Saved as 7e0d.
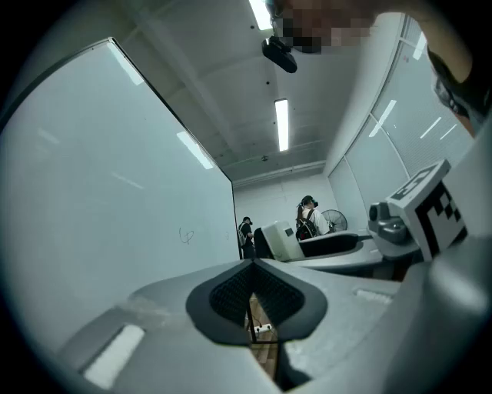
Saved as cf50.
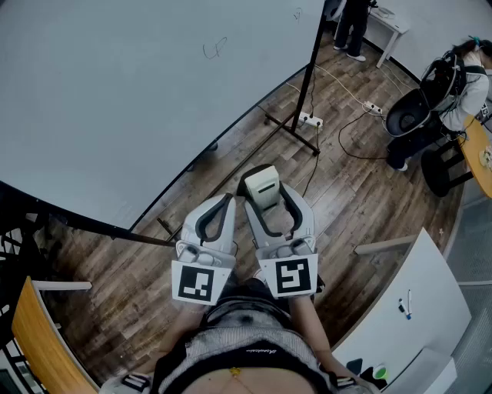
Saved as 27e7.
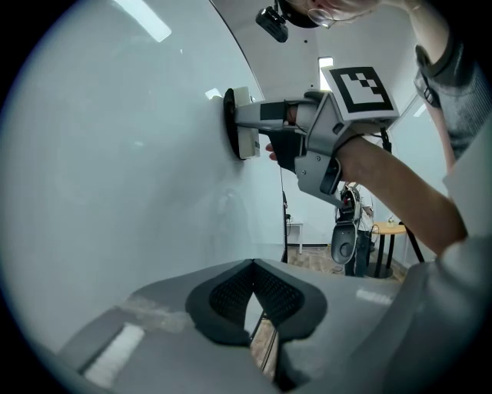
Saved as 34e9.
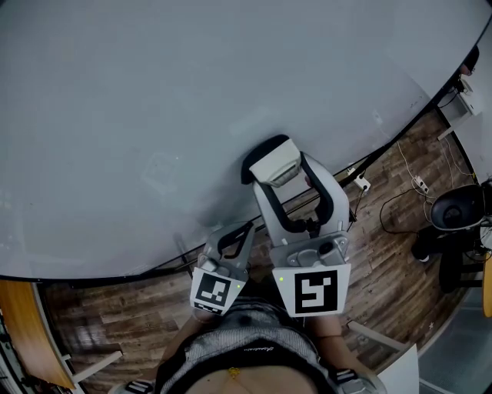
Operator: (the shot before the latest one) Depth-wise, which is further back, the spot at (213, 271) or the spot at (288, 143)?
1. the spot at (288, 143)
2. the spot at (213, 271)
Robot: 1
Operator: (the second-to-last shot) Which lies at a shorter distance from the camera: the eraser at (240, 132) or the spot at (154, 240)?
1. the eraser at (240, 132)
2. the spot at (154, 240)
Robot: 2
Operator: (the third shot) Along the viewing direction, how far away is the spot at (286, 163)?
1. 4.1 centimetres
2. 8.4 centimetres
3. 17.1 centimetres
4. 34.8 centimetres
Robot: 3
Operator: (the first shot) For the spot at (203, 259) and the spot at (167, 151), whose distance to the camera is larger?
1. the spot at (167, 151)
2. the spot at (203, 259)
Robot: 2
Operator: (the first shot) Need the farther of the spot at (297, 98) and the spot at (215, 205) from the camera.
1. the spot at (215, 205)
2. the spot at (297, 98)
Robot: 2
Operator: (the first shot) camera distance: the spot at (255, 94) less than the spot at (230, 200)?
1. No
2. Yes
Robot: 1
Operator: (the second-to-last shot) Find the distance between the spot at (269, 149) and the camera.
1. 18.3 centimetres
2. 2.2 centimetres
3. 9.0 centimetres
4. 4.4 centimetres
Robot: 1
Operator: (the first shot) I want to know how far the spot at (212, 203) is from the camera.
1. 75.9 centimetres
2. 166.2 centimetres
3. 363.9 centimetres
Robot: 1
